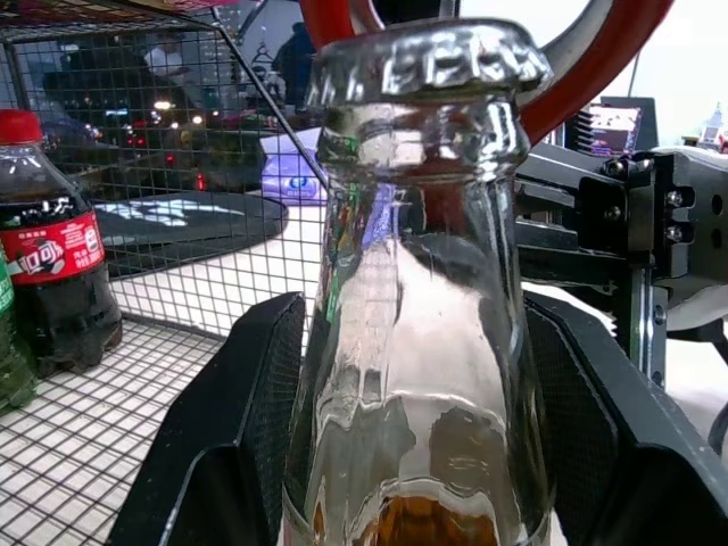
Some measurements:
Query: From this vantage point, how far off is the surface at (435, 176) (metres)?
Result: That's 0.068m.
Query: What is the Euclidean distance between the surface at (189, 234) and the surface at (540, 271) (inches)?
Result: Best guess: 16.8in.
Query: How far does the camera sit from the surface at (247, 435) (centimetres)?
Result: Depth: 6.2cm.
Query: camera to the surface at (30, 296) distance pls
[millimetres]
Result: Roughly 256mm.
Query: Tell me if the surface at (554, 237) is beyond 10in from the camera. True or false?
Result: false
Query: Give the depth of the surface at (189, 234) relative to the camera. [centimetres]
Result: I'd estimate 48.4cm.
